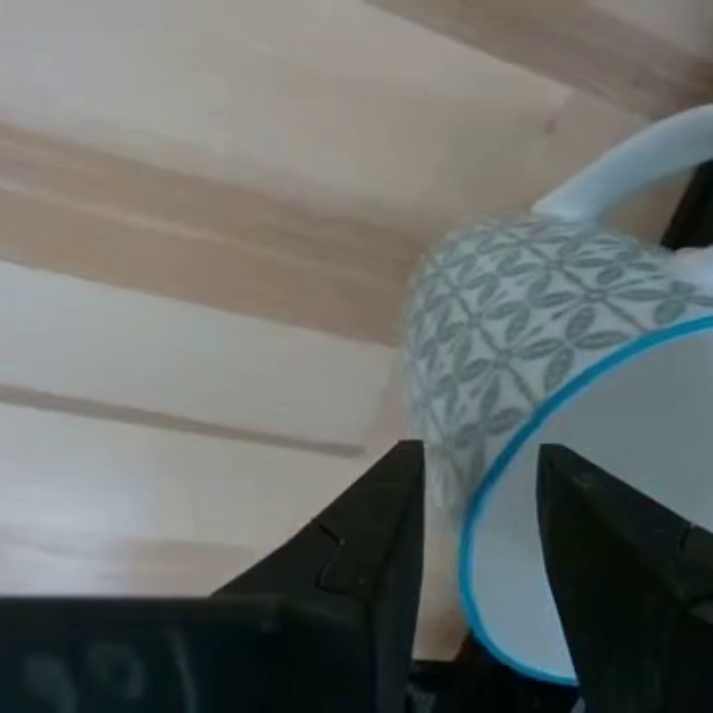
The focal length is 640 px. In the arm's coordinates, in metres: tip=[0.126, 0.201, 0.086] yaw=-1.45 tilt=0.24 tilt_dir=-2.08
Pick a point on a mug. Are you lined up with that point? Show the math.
Mug: pixel (614, 347)
Spot straight below the gripper: (487, 468)
Offset right in the picture ≈ 0.020 m
Offset up in the picture ≈ 0.022 m
Picture right, in the arm's axes = (cos(yaw), sin(yaw)) = (cos(-1.45), sin(-1.45)) = (0.121, -0.993)
Picture up, in the arm's axes = (-sin(yaw), cos(yaw)) = (0.993, 0.121)
Move = offset right × picture right + offset up × picture up = 0.020 × (0.121, -0.993) + 0.022 × (0.993, 0.121) = (0.024, -0.017) m
Target = tip + move = (0.126, 0.201) + (0.024, -0.017) = (0.150, 0.184) m
Length of the move = √(0.024² + (-0.017)²) = 0.029 m
Lined up (within 0.02 m)? 0.029 ≥ 0.02, so no
